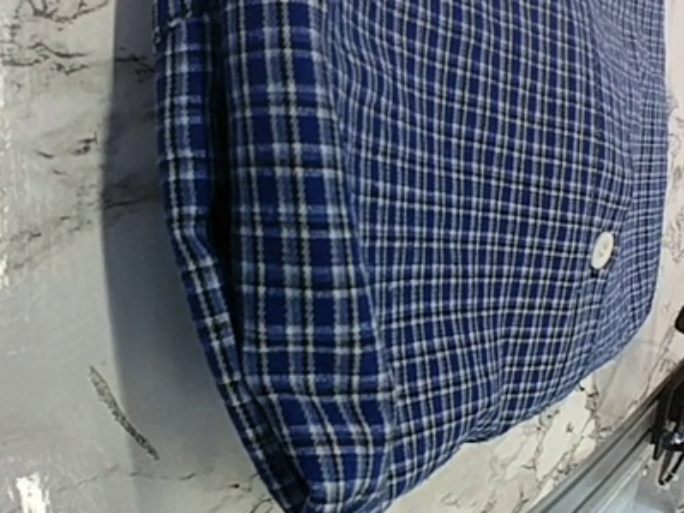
[INFO] nearer to lens (the spot at pixel (669, 71) / the spot at pixel (414, 153)): the spot at pixel (414, 153)
[INFO] viewer distance to the spot at pixel (160, 239): 11.7 cm
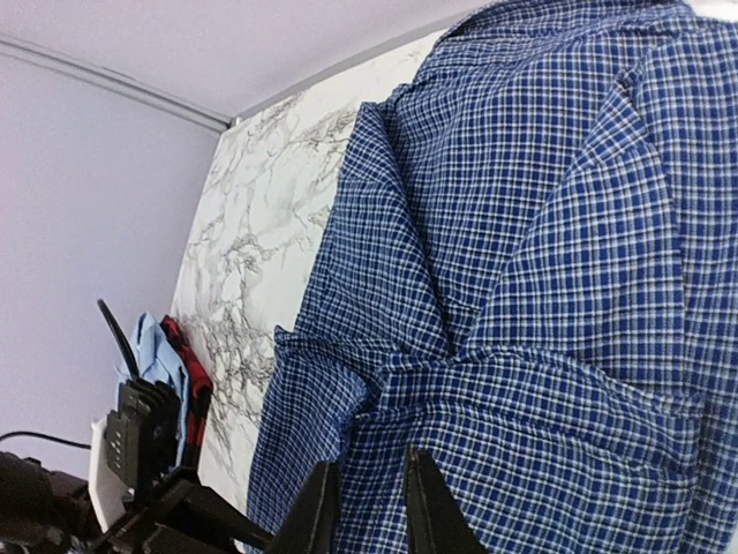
[INFO] nearer to lens (the spot at pixel (226, 275) / the spot at pixel (303, 227)): the spot at pixel (303, 227)
[INFO] viewer distance to the spot at pixel (437, 504): 7.0 cm
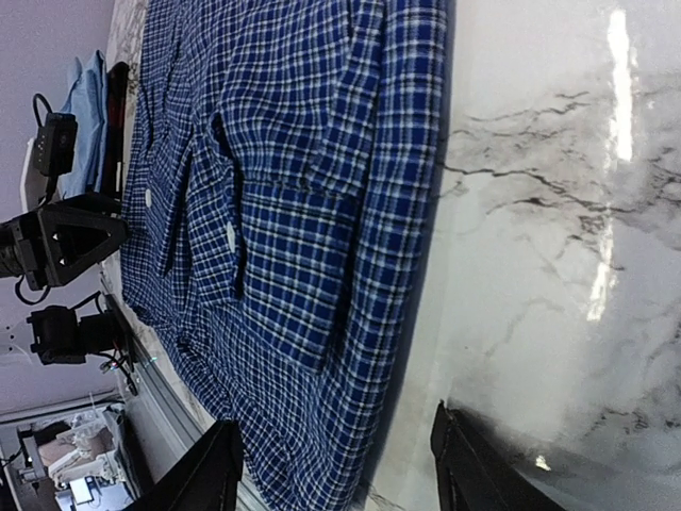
[INFO] nearer to lens (the spot at pixel (84, 213) / the spot at pixel (362, 284)): the spot at pixel (362, 284)
[INFO] viewer distance to the spot at pixel (111, 188): 38.9 cm
